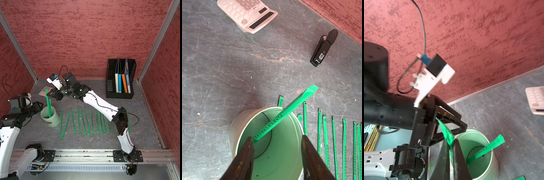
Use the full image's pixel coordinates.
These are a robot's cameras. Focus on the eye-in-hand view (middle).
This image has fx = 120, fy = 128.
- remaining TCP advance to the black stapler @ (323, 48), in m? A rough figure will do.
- Something like 0.35m.
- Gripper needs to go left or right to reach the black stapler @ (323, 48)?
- Should be right.
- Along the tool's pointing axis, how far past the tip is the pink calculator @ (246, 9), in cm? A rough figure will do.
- The pink calculator @ (246, 9) is 33cm ahead.
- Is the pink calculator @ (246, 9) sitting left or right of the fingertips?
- Left, no doubt.
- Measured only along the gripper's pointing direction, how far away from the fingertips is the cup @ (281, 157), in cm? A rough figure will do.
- About 7cm along the axis.
